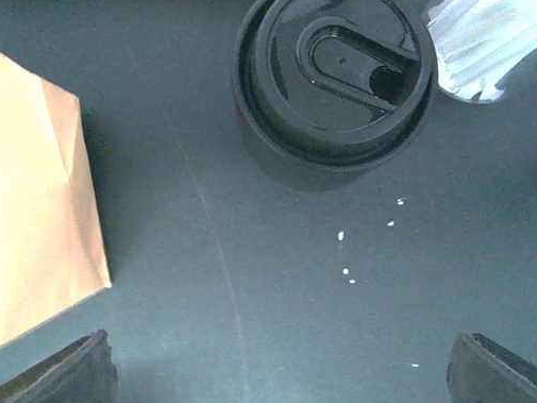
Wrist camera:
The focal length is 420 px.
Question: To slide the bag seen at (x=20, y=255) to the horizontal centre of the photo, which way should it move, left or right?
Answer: Right.

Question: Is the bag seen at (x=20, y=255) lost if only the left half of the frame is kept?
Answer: No.

